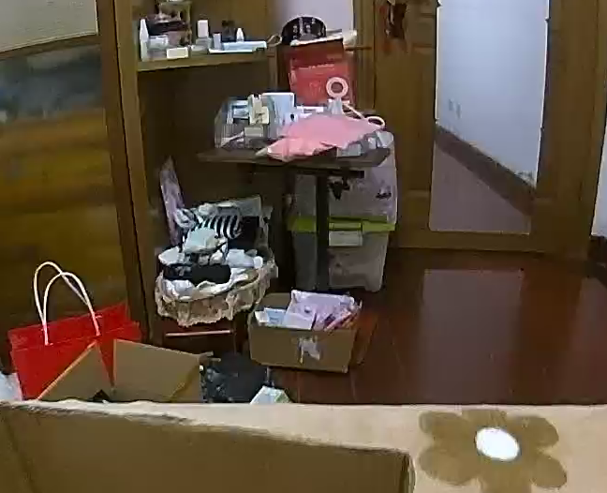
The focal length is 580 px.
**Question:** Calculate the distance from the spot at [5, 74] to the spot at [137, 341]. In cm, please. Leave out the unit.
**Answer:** 86.9

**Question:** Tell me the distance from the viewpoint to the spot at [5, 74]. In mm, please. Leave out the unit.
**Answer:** 1307

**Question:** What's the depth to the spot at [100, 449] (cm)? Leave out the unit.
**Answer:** 29.0

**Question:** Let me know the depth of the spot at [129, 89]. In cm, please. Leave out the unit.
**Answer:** 122.5

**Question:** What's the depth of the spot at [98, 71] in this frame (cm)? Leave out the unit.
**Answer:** 129.2

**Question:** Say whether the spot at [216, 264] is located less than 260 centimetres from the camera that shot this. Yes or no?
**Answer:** yes

